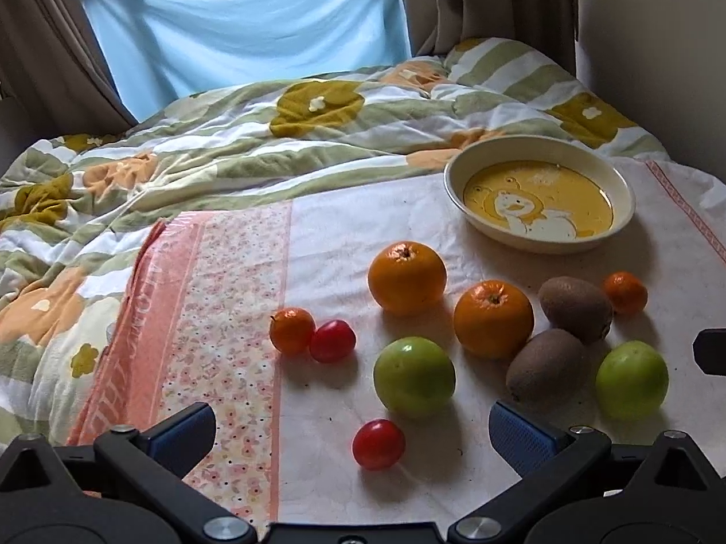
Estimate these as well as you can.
Suppose this picture is shown in a mirrored, selfie-style preview. Does the cherry tomato near (x=379, y=445) appear on the right or left side of the fruit near (x=494, y=317)?
[A] left [B] right
B
For the bowl near (x=481, y=155) to come early in a sideways sweep across the picture, which side should the sweep start on, right or left?
[A] right [B] left
A
Cropping away the lower part of the picture bit by bit, which of the cherry tomato near (x=379, y=445) or the fruit near (x=494, y=317) is the last to remain?
[A] the cherry tomato [B] the fruit
B
If a finger tracing straight across the picture must touch the fruit near (x=494, y=317) before the cherry tomato near (x=379, y=445), does it start from the left or right?
[A] left [B] right
B
